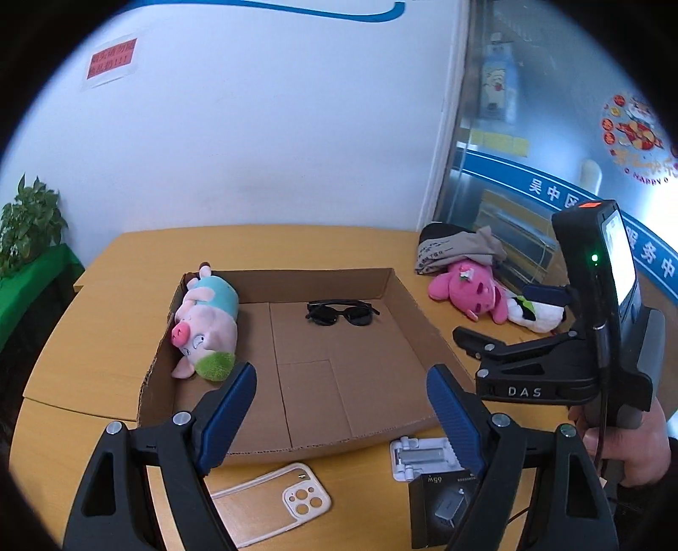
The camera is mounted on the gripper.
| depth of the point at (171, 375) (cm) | 32 |
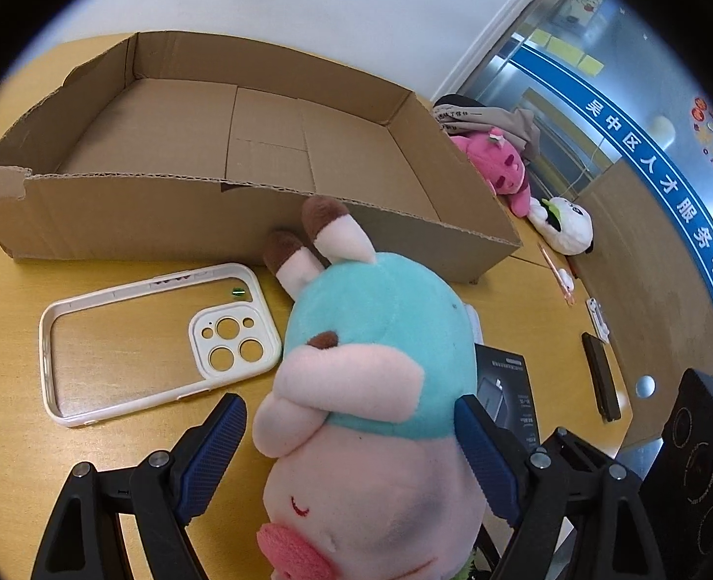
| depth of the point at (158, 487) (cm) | 5 |
